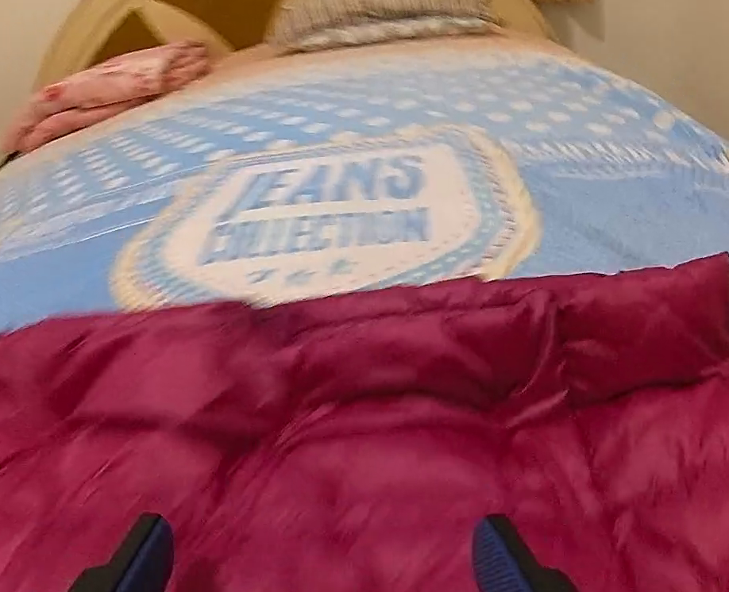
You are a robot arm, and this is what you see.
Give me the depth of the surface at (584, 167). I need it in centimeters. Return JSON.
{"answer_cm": 40.3}
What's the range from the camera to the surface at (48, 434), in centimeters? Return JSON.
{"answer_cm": 17.7}
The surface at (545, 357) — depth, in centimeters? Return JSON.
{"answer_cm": 16.2}
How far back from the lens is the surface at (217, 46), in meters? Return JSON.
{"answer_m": 1.442}
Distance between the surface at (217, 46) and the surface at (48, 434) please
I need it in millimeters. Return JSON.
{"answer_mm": 1596}
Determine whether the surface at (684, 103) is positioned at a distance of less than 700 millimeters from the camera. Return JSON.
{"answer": false}
